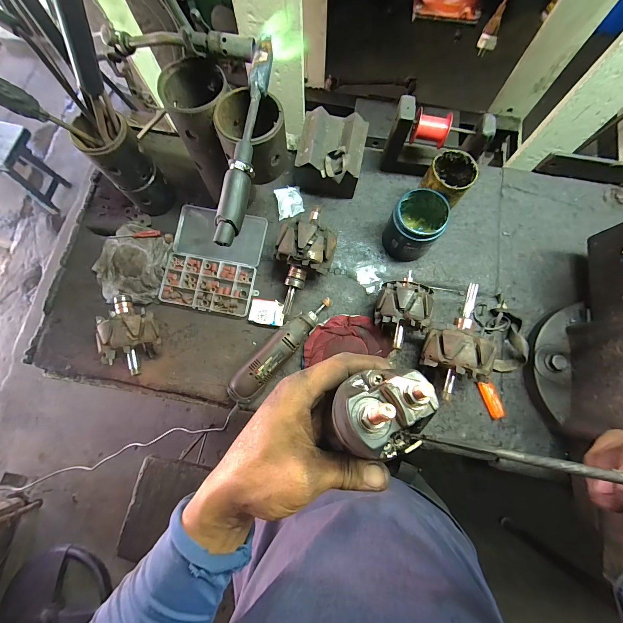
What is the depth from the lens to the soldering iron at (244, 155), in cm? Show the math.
Edge pixels: (270, 38), (223, 246)
True span across the view ~ 25.2 cm
Apparent span = sqrt((270 - 223)**2 + (246 - 38)**2) = 213 px
Focal length ~ 290 px
Distance = focal length * true span / apparent span = 290 * 25.2 / 213 = 34.3 cm
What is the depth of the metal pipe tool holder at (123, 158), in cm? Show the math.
Edge pixels: (81, 115), (171, 208)
True span across the view ~ 22.7 cm
Apparent span = sqrt((171 - 81)**2 + (208 - 115)**2) = 129 px
Distance = focal length * true span / apparent span = 290 * 22.7 / 129 = 51.0 cm
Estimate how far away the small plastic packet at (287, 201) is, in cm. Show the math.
Edge pixels: (286, 187), (292, 217)
True span across the view ~ 6.3 cm
Apparent span = sqrt((292 - 286)**2 + (217 - 187)**2) = 31 px
Distance = focal length * true span / apparent span = 290 * 6.3 / 31 = 58.9 cm
